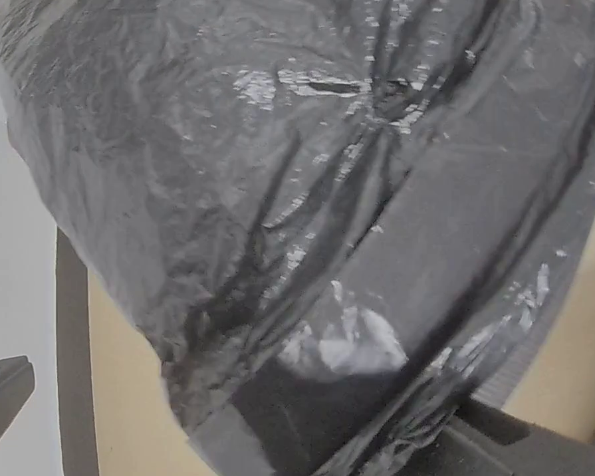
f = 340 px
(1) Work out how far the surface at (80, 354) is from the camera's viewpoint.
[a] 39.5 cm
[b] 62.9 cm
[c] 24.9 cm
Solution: b
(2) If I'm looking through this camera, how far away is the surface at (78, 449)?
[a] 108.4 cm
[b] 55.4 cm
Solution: b
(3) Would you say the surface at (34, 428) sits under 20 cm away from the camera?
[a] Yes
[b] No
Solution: b
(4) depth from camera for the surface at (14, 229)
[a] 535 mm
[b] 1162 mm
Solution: a
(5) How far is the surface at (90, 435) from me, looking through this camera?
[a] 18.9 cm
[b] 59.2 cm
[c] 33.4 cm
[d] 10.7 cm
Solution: b
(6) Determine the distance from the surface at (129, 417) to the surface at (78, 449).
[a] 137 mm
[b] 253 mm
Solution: a
